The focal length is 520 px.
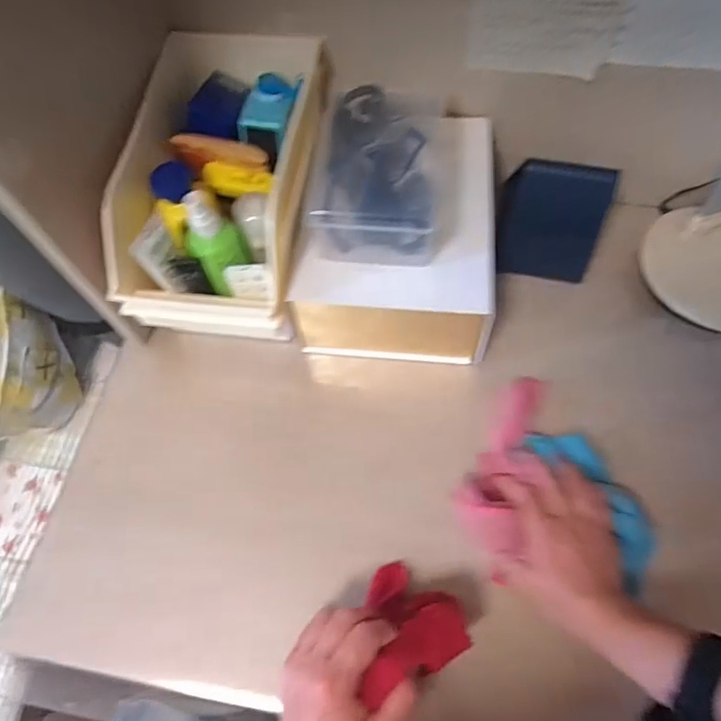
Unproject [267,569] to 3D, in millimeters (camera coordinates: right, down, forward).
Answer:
(-88, 198, 493)

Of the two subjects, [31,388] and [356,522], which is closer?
[356,522]

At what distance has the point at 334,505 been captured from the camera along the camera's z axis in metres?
0.527

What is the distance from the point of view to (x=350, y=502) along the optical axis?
53.1 centimetres

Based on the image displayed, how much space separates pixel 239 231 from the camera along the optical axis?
1.550ft

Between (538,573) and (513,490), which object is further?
(513,490)

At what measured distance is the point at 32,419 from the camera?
76.1 cm

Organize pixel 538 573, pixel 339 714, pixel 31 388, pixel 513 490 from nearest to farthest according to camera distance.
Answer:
pixel 339 714, pixel 538 573, pixel 513 490, pixel 31 388

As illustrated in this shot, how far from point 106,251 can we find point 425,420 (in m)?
0.343

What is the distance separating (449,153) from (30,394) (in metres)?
0.658

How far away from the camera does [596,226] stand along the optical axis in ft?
1.708

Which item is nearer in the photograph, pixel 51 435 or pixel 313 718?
pixel 313 718

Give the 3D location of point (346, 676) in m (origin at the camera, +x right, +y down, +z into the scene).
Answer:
(-0.009, 0.211, 0.349)

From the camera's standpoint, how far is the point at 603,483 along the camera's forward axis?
1.534 ft

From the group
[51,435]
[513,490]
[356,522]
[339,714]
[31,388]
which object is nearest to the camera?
[339,714]

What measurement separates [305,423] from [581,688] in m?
0.334

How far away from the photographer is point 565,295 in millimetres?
627

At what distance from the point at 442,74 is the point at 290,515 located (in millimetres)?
461

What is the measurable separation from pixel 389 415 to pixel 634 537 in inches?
9.77

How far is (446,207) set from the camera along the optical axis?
19.84 inches

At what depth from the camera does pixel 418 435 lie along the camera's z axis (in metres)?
0.549

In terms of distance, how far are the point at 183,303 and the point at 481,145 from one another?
0.340 metres

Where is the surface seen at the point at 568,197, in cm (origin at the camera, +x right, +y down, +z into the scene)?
(20.8, -16.2, 52.1)
